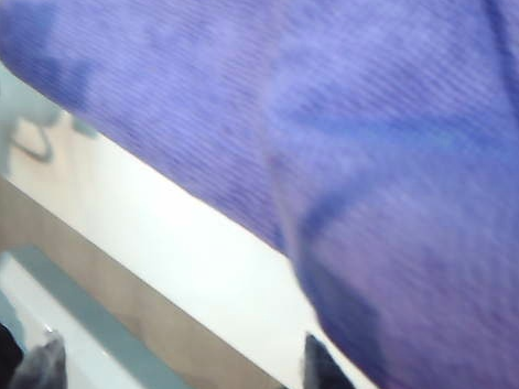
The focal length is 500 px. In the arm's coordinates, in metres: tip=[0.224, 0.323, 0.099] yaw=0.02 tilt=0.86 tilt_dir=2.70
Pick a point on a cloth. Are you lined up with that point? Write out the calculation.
Cloth: pixel (343, 58)
Where the gripper would land if it went straight down: (372, 249)
Error right in the picture ≈ -0.001 m
Error up in the picture ≈ 0.052 m
Picture right, in the arm's axes = (cos(yaw), sin(yaw)) = (cos(0.02), sin(0.02)) = (1.000, 0.020)
Picture up, in the arm's axes = (-sin(yaw), cos(yaw)) = (-0.020, 1.000)
Move = error right * picture right + error up * picture up = -0.001 * (1.000, 0.020) + 0.052 * (-0.020, 1.000) = (-0.002, 0.052) m
New position = tip + move = (0.224, 0.323) + (-0.002, 0.052) = (0.222, 0.375) m
Length of the move = sqrt((-0.002)^2 + 0.052^2) = 0.052 m
Lined up (within 0.02 m)? 0.052 >= 0.02, so no
